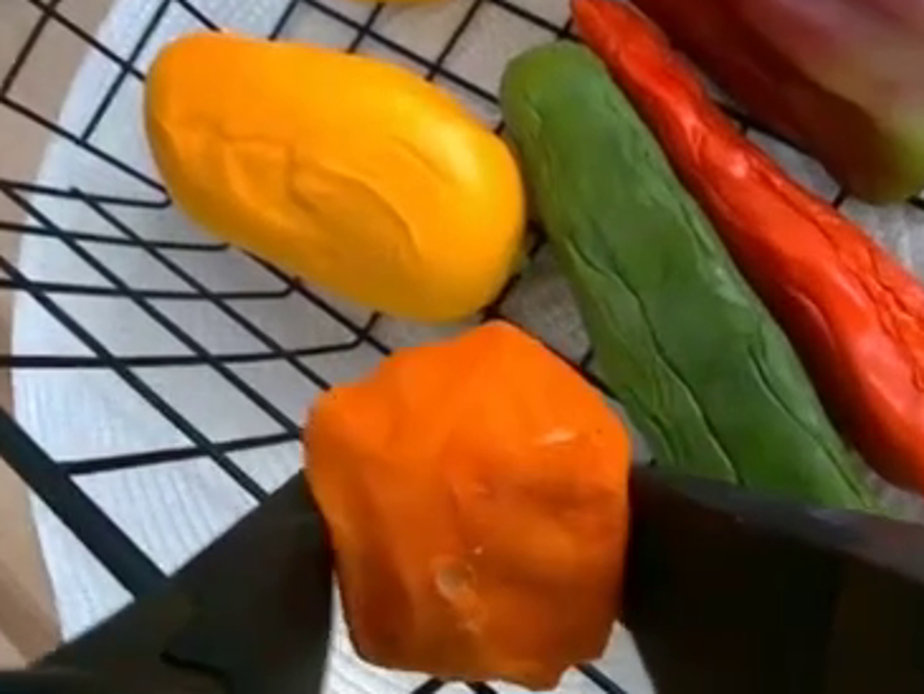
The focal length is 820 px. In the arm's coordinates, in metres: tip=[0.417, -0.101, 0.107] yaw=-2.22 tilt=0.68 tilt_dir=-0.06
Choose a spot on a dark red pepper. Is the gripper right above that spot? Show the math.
Dark red pepper: pixel (806, 34)
Spot straight below the gripper: (478, 497)
Offset right in the image ≈ 0.051 m
Offset up in the image ≈ 0.100 m
Image right, in the arm's axes = (cos(yaw), sin(yaw)) = (cos(-2.22), sin(-2.22)) = (-0.605, -0.797)
Image up, in the arm's axes = (-sin(yaw), cos(yaw)) = (0.797, -0.605)
Move = offset right × image right + offset up × image up = 0.051 × (-0.605, -0.797) + 0.100 × (0.797, -0.605) = (0.049, -0.101) m
New position = tip + move = (0.417, -0.101) + (0.049, -0.101) = (0.466, -0.202) m
Distance to move = √(0.049² + (-0.101)²) = 0.112 m
Lined up (within 0.02 m)? 0.112 ≥ 0.02, so no
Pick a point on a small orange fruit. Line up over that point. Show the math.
Small orange fruit: pixel (472, 502)
Spot straight below the gripper: (478, 497)
Offset right in the image ≈ 0.006 m
Offset up in the image ≈ -0.002 m
Image right, in the arm's axes = (cos(yaw), sin(yaw)) = (cos(-2.22), sin(-2.22)) = (-0.605, -0.797)
Image up, in the arm's axes = (-sin(yaw), cos(yaw)) = (0.797, -0.605)
Move = offset right × image right + offset up × image up = 0.006 × (-0.605, -0.797) + (-0.002) × (0.797, -0.605) = (-0.005, -0.004) m
New position = tip + move = (0.417, -0.101) + (-0.005, -0.004) = (0.412, -0.105) m
Distance to move = √((-0.005)² + (-0.004)²) = 0.006 m
Lined up before the move (within 0.02 m)? 0.006 < 0.02, so yes
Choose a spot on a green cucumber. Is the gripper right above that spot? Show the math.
Green cucumber: pixel (661, 305)
Spot straight below the gripper: (478, 497)
Offset right in the image ≈ 0.017 m
Offset up in the image ≈ 0.042 m
Image right, in the arm's axes = (cos(yaw), sin(yaw)) = (cos(-2.22), sin(-2.22)) = (-0.605, -0.797)
Image up, in the arm's axes = (-sin(yaw), cos(yaw)) = (0.797, -0.605)
Move = offset right × image right + offset up × image up = 0.017 × (-0.605, -0.797) + 0.042 × (0.797, -0.605) = (0.023, -0.039) m
New position = tip + move = (0.417, -0.101) + (0.023, -0.039) = (0.440, -0.140) m
Distance to move = √(0.023² + (-0.039)²) = 0.045 m
Lined up (within 0.02 m)? 0.045 ≥ 0.02, so no
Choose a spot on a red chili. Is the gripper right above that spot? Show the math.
Red chili: pixel (806, 282)
Spot straight below the gripper: (478, 497)
Offset right in the image ≈ 0.046 m
Offset up in the image ≈ 0.045 m
Image right, in the arm's axes = (cos(yaw), sin(yaw)) = (cos(-2.22), sin(-2.22)) = (-0.605, -0.797)
Image up, in the arm's axes = (-sin(yaw), cos(yaw)) = (0.797, -0.605)
Move = offset right × image right + offset up × image up = 0.046 × (-0.605, -0.797) + 0.045 × (0.797, -0.605) = (0.008, -0.064) m
New position = tip + move = (0.417, -0.101) + (0.008, -0.064) = (0.425, -0.165) m
Distance to move = √(0.008² + (-0.064)²) = 0.064 m
Lined up (within 0.02 m)? 0.064 ≥ 0.02, so no
